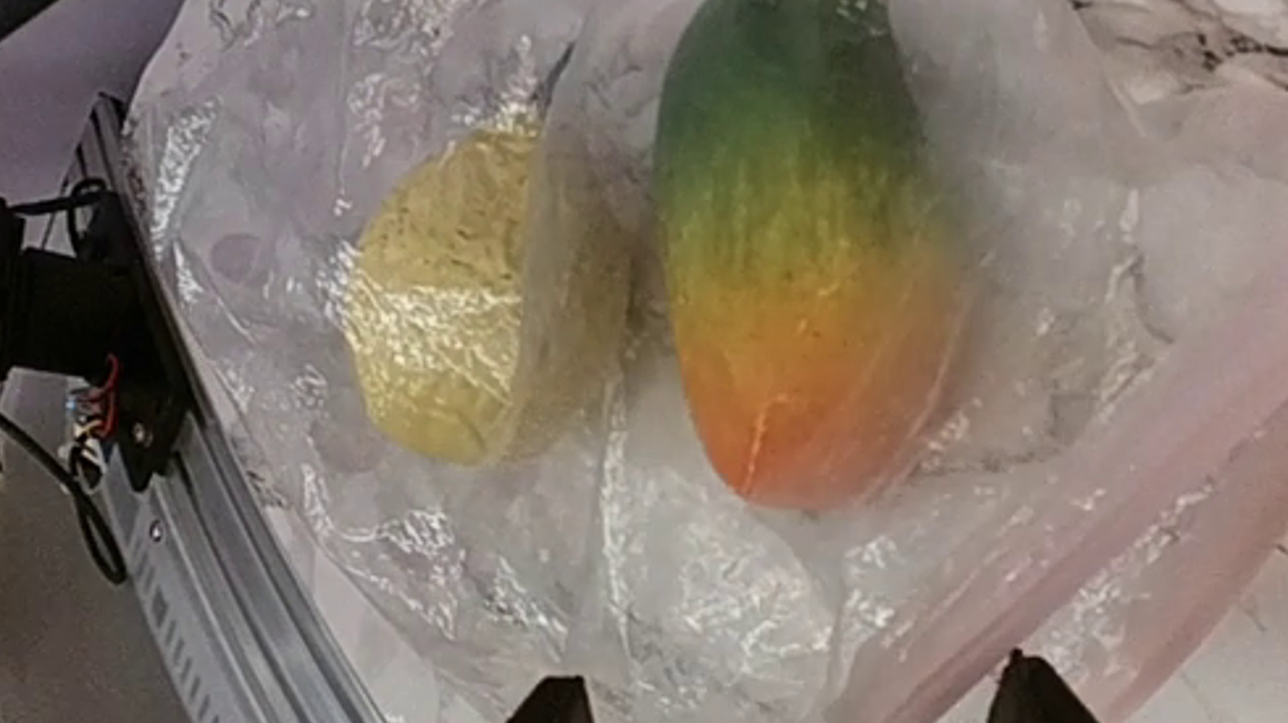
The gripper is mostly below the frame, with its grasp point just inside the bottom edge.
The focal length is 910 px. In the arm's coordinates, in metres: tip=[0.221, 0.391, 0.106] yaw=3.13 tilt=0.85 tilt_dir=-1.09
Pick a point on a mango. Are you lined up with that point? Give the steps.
Mango: pixel (805, 211)
Where the gripper would land, going straight down: (1005, 605)
Error right in the image ≈ -0.020 m
Error up in the image ≈ 0.075 m
Image right, in the arm's axes = (cos(yaw), sin(yaw)) = (cos(3.13), sin(3.13)) = (-1.000, 0.012)
Image up, in the arm's axes = (-sin(yaw), cos(yaw)) = (-0.012, -1.000)
Move = error right × image right + error up × image up = -0.020 × (-1.000, 0.012) + 0.075 × (-0.012, -1.000) = (0.019, -0.075) m
Target = tip + move = (0.221, 0.391) + (0.019, -0.075) = (0.240, 0.316) m
Length of the move = √(0.019² + (-0.075)²) = 0.077 m
Lined up (within 0.02 m)? 0.077 ≥ 0.02, so no
